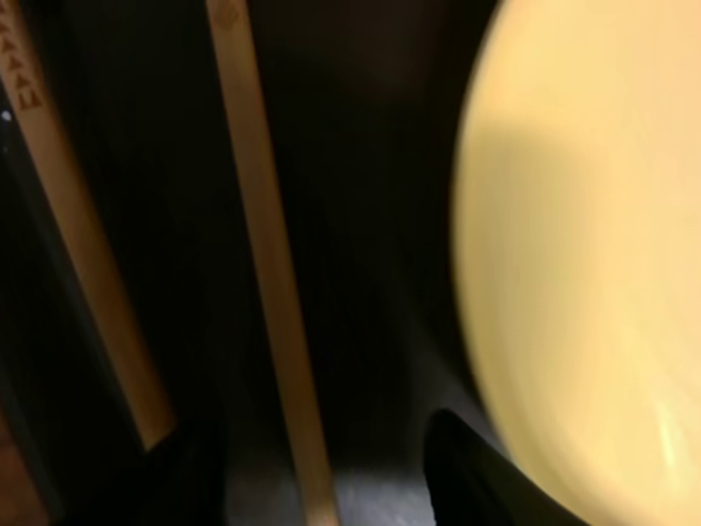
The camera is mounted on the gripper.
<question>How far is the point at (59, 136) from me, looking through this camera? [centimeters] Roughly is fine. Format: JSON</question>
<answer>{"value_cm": 9}</answer>
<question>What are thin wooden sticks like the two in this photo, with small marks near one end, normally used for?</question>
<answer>They look like chopsticks, which are normally used for picking up and eating food.</answer>
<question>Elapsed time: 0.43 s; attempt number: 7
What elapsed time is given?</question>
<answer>The elapsed time given is 0.43 s.</answer>
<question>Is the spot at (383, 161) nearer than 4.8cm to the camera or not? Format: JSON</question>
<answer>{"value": false}</answer>
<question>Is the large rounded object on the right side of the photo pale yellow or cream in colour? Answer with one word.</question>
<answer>Yes</answer>
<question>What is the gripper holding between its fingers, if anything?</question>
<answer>Nothing that can be clearly seen</answer>
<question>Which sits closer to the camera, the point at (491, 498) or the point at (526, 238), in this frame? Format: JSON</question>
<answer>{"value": "point at (491, 498)"}</answer>
